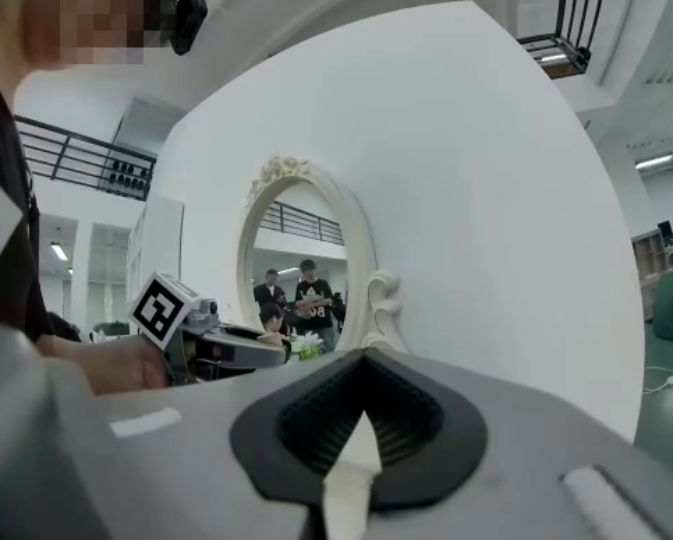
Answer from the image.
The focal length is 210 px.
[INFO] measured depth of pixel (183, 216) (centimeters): 125.5
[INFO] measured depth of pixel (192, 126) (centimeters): 147.3
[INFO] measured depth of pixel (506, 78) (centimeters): 28.2
